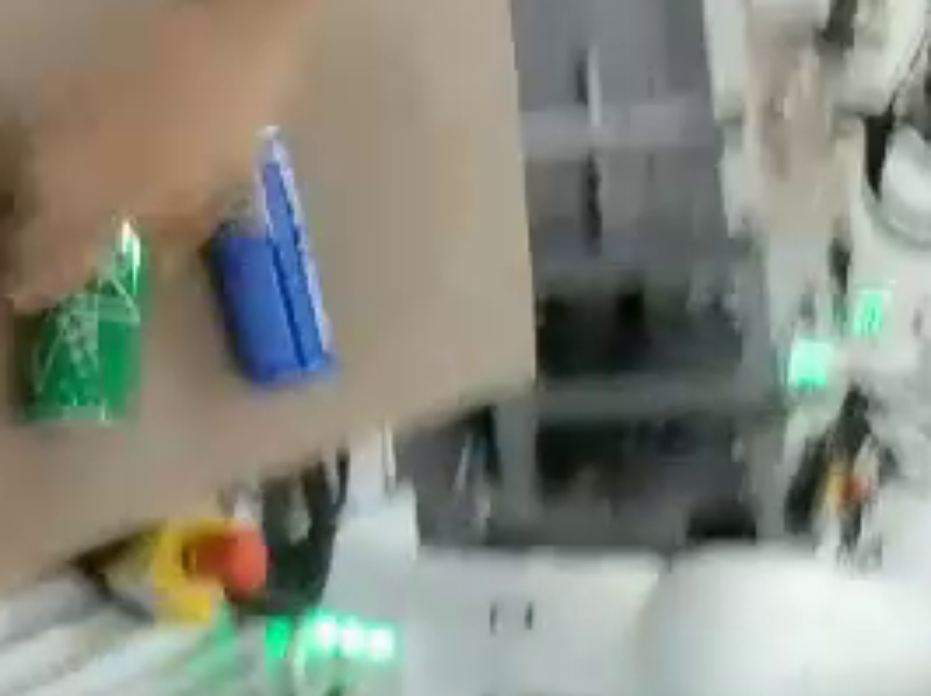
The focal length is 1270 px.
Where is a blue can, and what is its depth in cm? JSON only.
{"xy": [260, 253], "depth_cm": 66.9}
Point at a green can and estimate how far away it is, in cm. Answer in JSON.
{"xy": [82, 348], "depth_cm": 55.2}
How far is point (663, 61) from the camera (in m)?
4.126
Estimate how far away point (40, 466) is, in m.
0.576
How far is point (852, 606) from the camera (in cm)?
78.1
